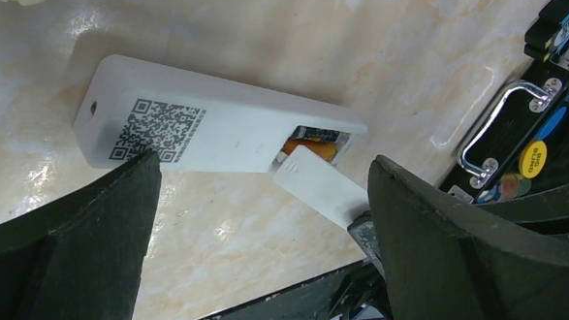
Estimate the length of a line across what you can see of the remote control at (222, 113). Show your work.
Real span ≈ 3.8 cm
Edges: (210, 171), (230, 80)
Span in the image = √((230 - 210)² + (171 - 80)²) = 93 px
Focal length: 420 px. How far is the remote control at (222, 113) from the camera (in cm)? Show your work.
Depth = focal length × real span / span in the image = 420 × 3.8 / 93 = 17.2 cm
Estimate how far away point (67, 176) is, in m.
0.158
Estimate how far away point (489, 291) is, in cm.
6.8
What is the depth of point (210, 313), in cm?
30.6
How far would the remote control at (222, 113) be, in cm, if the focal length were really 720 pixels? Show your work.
Depth = focal length × real span / span in the image = 720 × 3.8 / 93 = 29.4 cm
